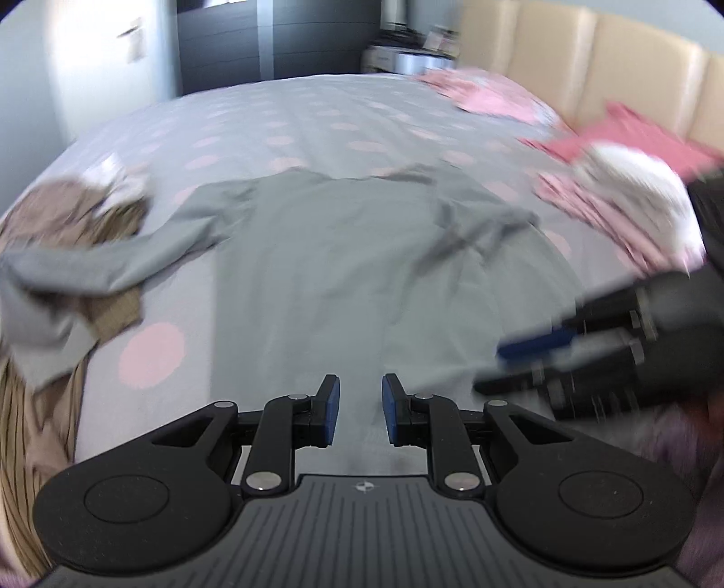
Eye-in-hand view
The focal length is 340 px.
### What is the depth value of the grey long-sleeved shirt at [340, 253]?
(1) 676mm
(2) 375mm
(2) 375mm

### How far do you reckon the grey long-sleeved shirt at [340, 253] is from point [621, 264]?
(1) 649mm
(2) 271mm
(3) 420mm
(3) 420mm

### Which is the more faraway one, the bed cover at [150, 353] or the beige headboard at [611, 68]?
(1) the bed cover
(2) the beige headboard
(2) the beige headboard

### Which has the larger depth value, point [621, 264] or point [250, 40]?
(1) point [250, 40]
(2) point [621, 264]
(1) point [250, 40]

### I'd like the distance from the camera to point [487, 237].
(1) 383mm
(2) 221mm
(1) 383mm

